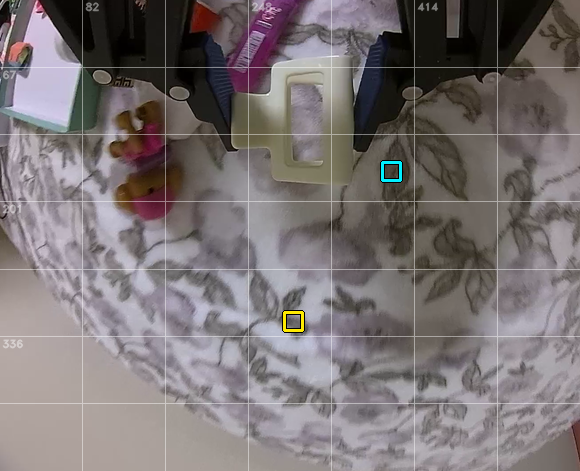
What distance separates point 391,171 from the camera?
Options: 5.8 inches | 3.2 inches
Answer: 5.8 inches
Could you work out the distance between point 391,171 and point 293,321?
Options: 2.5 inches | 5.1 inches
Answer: 5.1 inches
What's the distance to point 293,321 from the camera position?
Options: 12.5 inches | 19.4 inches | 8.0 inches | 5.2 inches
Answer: 8.0 inches
